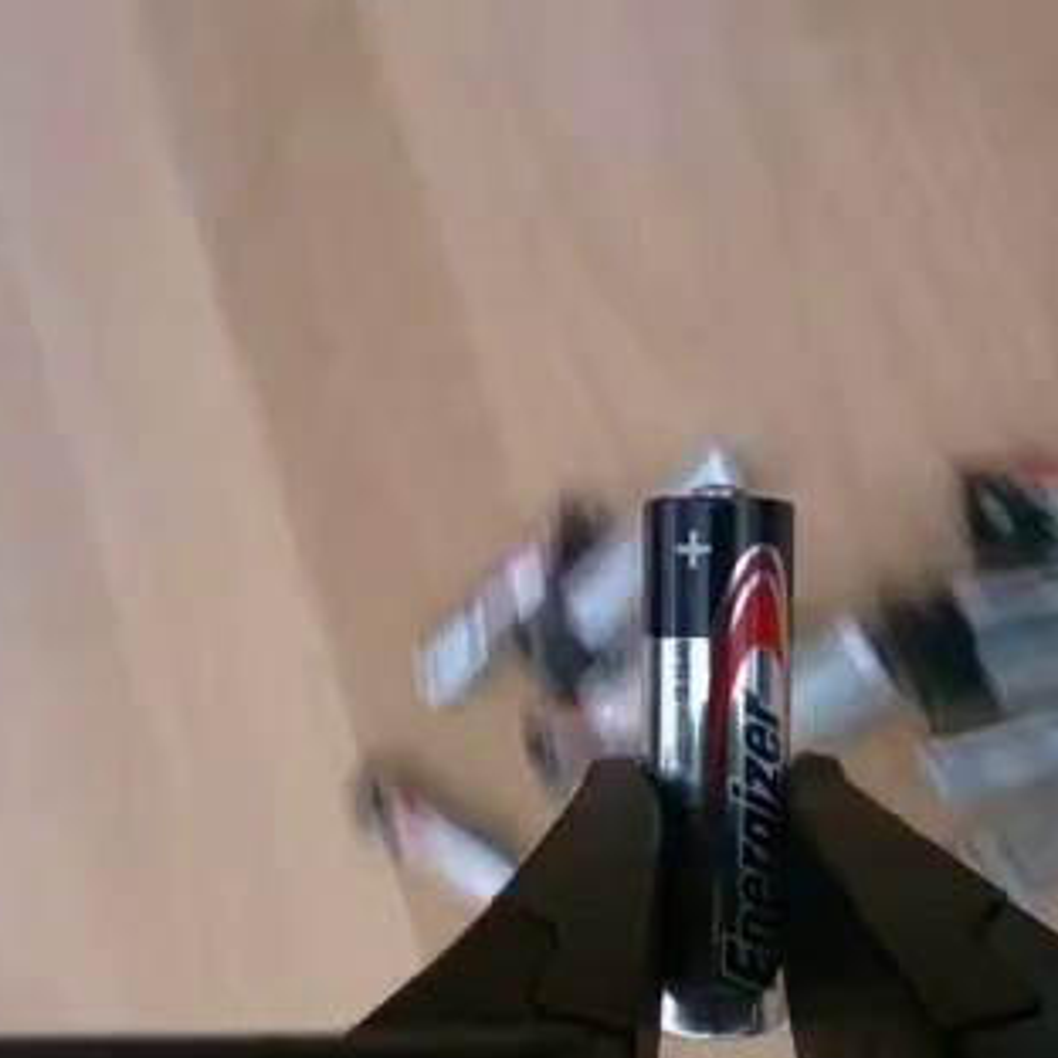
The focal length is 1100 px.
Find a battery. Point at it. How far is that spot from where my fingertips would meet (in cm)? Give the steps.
Where the fingertips would meet: at (738, 814), depth ≈ 11.0 cm
Battery: at (713, 530), depth ≈ 9.3 cm
Ahead = object depth - fingertip depth = 9.3 - 11.0 = -1.7 cm
Right of the fingertips ≈ -0.4 cm
Down from the fingertips ≈ -2.7 cm
Distance = √(ahead² + right² + down²) = √((-1.7)² + (-0.4)² + (-2.7)²) = 3.2 cm
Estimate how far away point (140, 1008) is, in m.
0.24
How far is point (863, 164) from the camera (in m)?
0.18
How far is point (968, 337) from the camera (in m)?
0.18
